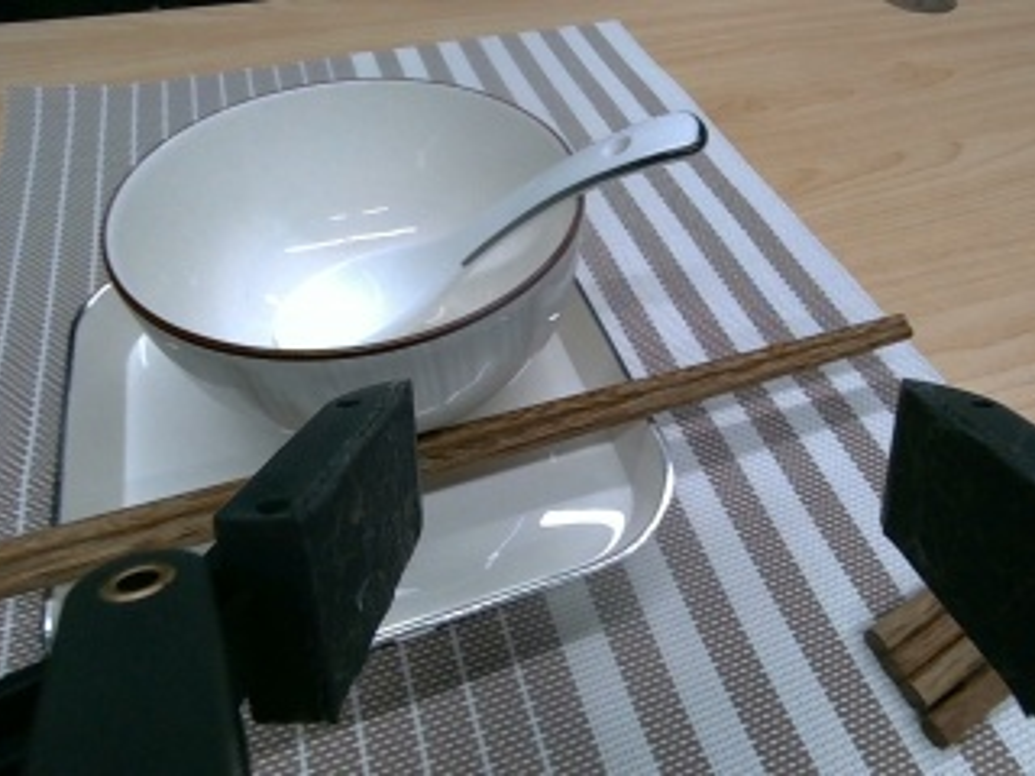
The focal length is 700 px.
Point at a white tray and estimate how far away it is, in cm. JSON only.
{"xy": [538, 518], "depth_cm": 19.5}
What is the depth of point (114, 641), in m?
0.056
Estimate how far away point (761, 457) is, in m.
0.214
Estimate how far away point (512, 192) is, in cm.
18.7
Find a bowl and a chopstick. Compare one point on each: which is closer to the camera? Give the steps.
Bowl: at (331, 169), depth ≈ 21.3 cm
Chopstick: at (40, 557), depth ≈ 15.6 cm
Comparison: 15.6 < 21.3
Answer: chopstick
